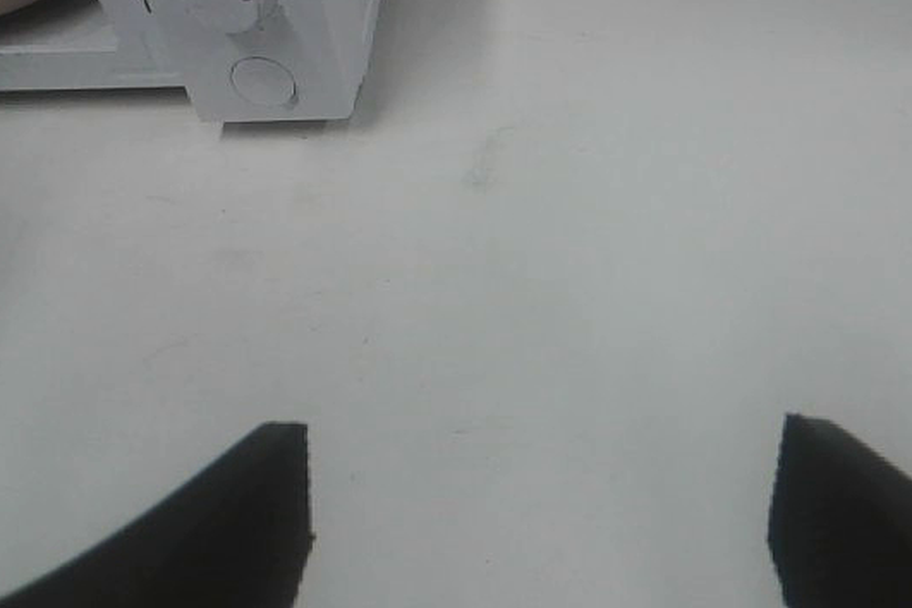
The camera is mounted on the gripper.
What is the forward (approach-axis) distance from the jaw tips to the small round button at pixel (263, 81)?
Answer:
399 millimetres
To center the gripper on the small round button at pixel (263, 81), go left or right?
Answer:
left
